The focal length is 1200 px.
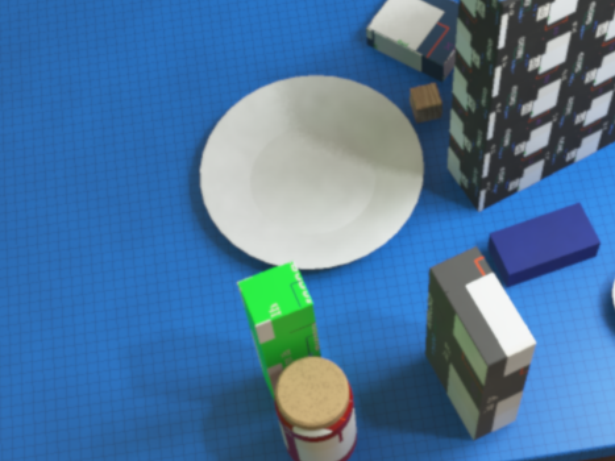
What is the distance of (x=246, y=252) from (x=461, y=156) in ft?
0.695

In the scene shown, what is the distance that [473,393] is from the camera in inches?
36.66

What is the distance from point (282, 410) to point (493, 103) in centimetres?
29.3

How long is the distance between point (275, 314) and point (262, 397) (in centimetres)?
19.2

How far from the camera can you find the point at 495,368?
865 mm

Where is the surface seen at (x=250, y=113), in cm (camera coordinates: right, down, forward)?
(-5.4, -11.2, 115.7)

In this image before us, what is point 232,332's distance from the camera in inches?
42.09

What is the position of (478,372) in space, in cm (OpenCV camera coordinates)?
(12.8, 10.5, 88.5)

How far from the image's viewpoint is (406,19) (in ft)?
3.879

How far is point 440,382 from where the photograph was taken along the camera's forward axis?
103.3 cm

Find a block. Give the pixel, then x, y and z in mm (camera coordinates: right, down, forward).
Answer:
(543, 244), at (209, 12, 1058)

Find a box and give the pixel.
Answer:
(477, 343)

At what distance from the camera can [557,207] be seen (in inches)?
43.52

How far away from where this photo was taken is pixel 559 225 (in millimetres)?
1065

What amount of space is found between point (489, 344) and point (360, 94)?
37.2 cm

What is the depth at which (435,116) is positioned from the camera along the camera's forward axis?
45.43 inches
